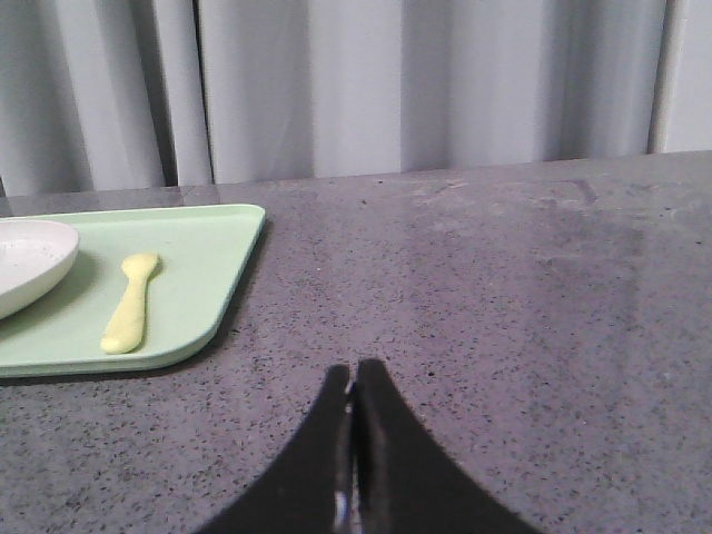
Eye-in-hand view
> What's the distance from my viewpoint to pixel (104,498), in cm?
22.2
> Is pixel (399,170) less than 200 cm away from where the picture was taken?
yes
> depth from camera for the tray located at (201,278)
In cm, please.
40.5
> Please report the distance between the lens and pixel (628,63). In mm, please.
622
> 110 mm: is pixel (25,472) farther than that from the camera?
yes
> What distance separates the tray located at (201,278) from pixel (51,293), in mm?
107
